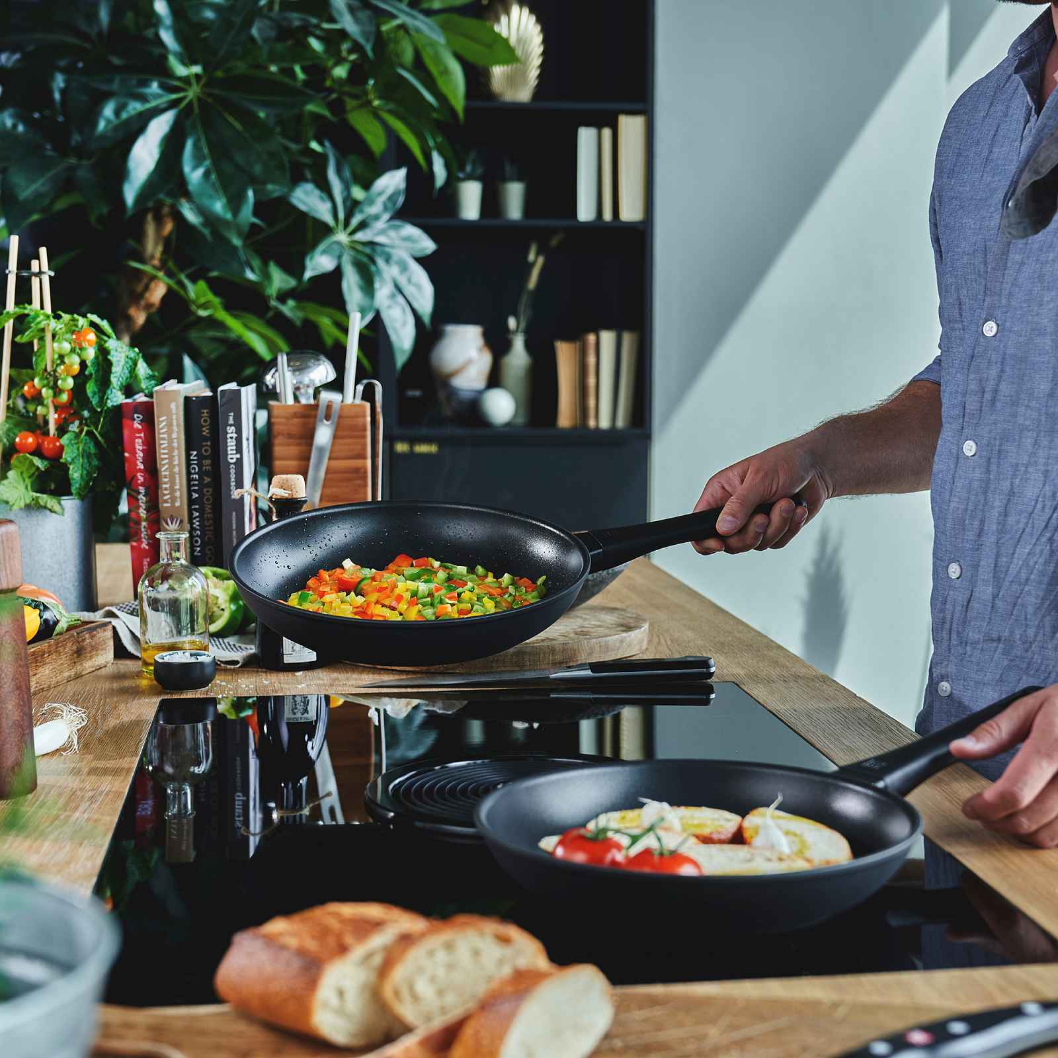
Q: How far is the red book located at (x=141, y=483) away from the spot at pixel (x=771, y=472)? (Unit: m)
A: 0.72
Q: How long would a straight line from the bamboo stake located at (x=47, y=327) to the nonstick pan located at (x=738, y=793) be? (Unit: m)
A: 1.08
Q: How much distance separates the camera from the nonstick pan located at (x=738, y=793)? (Unit: m)
A: 1.42
Q: Could you check which is nearer to the camera, the red book located at (x=141, y=483) or the spot at pixel (x=424, y=879)?
A: spot at pixel (x=424, y=879)
Q: i need the depth for the glass bottle with cork located at (x=172, y=603)
(Unit: m)
A: 1.88
Q: At what distance from the camera does the bamboo stake located at (x=47, y=327) appear? (Unit: m)
A: 2.13
Q: Can you tell how far the spot at pixel (x=775, y=528) is from the camera? (Unit: m)
A: 1.93
Q: Estimate depth: the spot at pixel (x=1014, y=414). (Unit: m)
A: 1.74
